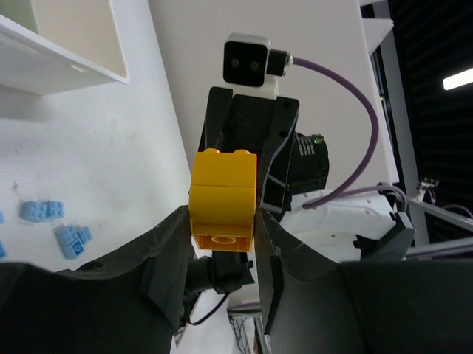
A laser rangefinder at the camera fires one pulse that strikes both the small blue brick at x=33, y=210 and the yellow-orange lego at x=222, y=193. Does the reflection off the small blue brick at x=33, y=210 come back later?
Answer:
yes
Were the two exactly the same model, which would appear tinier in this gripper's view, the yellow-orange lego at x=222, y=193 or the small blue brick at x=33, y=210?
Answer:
the small blue brick
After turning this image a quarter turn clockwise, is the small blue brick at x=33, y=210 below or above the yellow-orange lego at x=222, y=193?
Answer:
above
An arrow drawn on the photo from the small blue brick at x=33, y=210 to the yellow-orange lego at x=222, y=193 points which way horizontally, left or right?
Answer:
right
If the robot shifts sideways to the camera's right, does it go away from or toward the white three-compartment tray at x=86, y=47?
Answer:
away from
